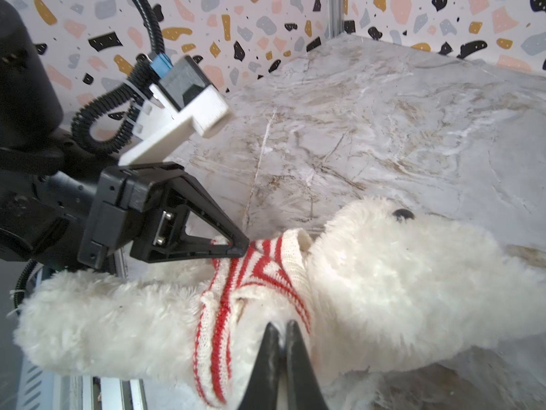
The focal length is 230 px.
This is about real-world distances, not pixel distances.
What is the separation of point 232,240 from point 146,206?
0.07m

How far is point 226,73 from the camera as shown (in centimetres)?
62.3

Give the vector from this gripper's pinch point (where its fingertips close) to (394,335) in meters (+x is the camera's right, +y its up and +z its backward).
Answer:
(0.063, -0.016, -0.027)

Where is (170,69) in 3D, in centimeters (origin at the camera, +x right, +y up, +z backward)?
(-7.0, 8.8, -16.1)

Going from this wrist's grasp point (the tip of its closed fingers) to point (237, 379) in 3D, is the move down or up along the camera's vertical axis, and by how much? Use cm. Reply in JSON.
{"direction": "down", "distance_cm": 2.0}

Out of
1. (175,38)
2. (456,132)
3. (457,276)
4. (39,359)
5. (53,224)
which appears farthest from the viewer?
(175,38)

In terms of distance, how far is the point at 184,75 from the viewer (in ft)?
0.53

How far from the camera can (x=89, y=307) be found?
149 mm

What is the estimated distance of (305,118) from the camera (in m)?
0.45

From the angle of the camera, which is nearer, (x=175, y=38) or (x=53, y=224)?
(x=53, y=224)

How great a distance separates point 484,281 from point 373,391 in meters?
0.14

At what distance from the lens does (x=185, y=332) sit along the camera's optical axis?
0.15 metres

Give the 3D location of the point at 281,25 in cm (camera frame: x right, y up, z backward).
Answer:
(2.4, 46.2, -62.7)

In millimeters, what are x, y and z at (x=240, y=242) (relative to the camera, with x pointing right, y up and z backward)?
(-27, -30, -198)

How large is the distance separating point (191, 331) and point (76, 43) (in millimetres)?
582

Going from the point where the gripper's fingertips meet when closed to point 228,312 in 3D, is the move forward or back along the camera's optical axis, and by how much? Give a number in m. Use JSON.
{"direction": "forward", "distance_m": 0.049}

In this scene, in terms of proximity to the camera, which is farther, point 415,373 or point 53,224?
point 53,224

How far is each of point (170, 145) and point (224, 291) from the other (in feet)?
0.36

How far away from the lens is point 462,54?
47.5 cm

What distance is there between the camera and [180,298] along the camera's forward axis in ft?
0.53

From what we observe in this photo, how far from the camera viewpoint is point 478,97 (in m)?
0.37

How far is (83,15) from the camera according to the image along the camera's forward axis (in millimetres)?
443

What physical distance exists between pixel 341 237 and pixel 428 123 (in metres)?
0.32

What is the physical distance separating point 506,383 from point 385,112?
1.199ft

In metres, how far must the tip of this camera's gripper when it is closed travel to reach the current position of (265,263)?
0.08

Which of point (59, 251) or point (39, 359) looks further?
point (59, 251)

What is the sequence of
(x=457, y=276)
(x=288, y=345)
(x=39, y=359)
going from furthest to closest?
(x=39, y=359) → (x=457, y=276) → (x=288, y=345)
